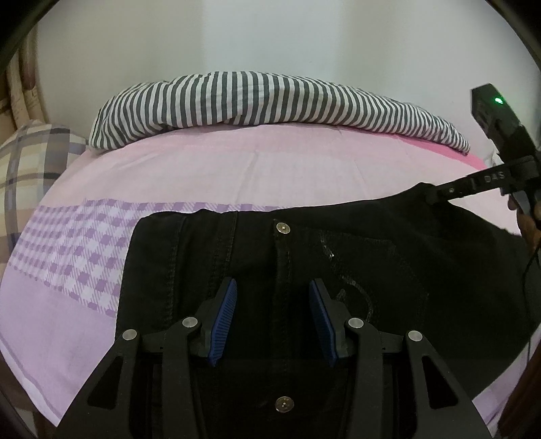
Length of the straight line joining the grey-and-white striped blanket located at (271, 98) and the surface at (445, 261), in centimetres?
34 centimetres
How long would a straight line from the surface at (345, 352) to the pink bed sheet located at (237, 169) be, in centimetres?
23 centimetres
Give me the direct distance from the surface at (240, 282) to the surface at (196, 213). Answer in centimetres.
6 centimetres
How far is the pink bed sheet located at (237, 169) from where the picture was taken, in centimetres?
25 centimetres
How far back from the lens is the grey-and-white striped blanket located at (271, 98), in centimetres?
30 centimetres
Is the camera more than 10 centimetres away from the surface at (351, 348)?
no
